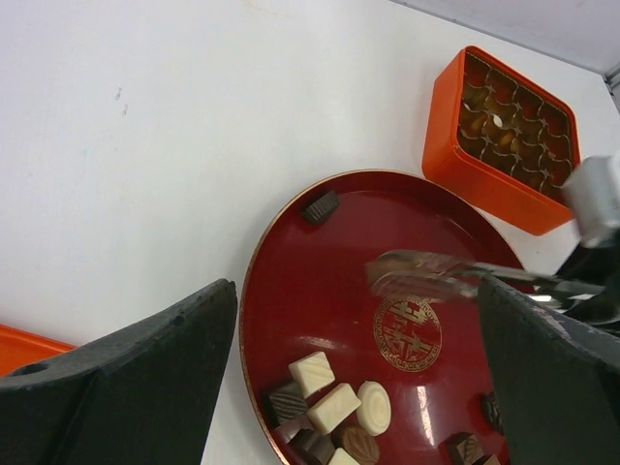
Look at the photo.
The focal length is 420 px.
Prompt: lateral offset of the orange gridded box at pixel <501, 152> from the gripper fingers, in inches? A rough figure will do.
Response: right 7in

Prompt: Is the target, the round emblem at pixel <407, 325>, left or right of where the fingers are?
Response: right

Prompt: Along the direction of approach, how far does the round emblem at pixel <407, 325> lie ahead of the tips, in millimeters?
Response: about 92mm

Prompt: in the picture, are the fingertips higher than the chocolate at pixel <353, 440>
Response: yes

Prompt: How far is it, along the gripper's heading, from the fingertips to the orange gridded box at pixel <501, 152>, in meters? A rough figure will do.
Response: about 0.30m

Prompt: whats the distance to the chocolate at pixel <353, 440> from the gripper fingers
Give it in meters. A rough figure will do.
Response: about 0.19m

